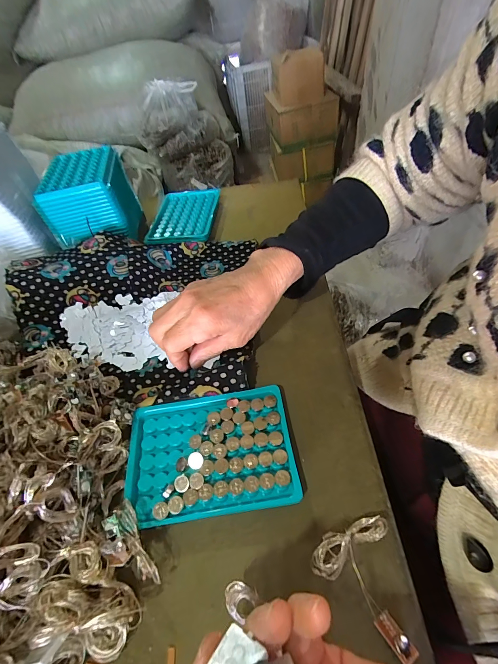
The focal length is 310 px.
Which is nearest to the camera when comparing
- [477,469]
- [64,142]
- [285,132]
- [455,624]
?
[477,469]

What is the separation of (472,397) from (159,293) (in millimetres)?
322

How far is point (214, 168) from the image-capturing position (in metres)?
1.460

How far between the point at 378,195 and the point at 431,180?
0.163ft

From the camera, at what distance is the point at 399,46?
101.8 centimetres

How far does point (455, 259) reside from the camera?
4.016ft

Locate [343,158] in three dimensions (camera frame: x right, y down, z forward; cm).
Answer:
(52.3, -96.2, 173.0)

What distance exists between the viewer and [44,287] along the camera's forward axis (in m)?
0.349

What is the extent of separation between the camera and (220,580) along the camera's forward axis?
0.682ft

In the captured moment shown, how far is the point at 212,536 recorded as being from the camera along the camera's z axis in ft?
0.735

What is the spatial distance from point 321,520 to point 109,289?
31.7 centimetres

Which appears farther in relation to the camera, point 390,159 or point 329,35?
point 329,35

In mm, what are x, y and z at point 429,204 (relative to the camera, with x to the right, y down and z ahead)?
(172, -122, 298)

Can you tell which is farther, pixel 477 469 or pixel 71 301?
pixel 71 301

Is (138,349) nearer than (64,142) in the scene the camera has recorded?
Yes

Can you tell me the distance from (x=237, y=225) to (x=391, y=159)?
0.246 m

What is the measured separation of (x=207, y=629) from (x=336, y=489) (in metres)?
0.120

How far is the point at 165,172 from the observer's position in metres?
1.552

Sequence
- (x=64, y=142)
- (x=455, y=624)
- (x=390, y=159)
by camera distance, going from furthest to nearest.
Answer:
(x=64, y=142) > (x=390, y=159) > (x=455, y=624)

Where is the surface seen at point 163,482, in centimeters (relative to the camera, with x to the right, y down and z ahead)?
(-6.7, 11.8, 24.4)

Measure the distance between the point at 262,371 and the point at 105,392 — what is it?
0.150 metres

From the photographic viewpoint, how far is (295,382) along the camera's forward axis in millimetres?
297

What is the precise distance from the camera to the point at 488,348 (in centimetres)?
18.8
